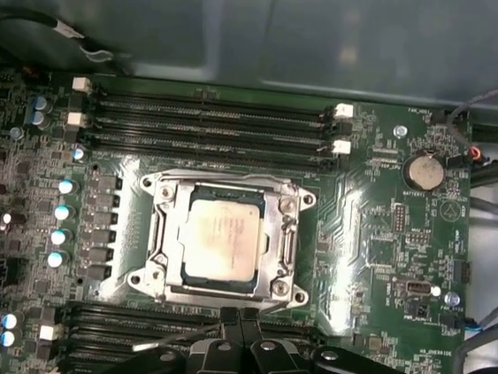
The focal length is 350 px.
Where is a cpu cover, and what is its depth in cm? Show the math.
Pixel: (288, 238)
Opposite edges: (209, 306), (219, 174)
Apparent size = sqrt((219 - 209)**2 + (306 - 174)**2) = 132 px
True size ~ 7.5 cm
Distance = focal length * true size / apparent size = 350 * 7.5 / 132 = 19.9 cm
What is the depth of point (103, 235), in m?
0.197
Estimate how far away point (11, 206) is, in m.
0.204
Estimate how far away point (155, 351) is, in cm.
10.3
